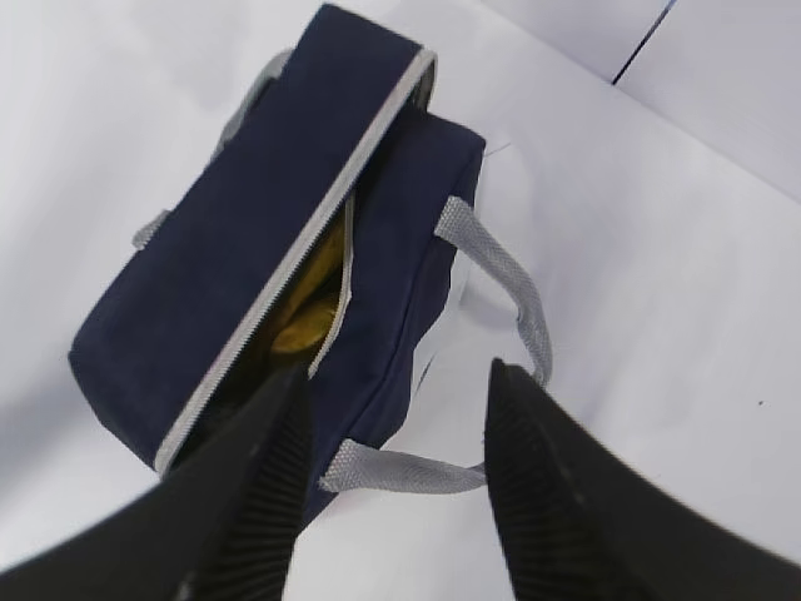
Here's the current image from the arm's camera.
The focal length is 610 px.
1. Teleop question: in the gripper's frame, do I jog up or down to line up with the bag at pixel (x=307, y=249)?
down
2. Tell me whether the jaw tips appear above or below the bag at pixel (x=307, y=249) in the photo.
below
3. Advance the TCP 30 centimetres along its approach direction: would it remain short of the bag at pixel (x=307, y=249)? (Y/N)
N
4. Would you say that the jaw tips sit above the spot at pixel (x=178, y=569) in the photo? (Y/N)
Y
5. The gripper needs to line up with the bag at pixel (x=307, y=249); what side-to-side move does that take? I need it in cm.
3.5 centimetres left
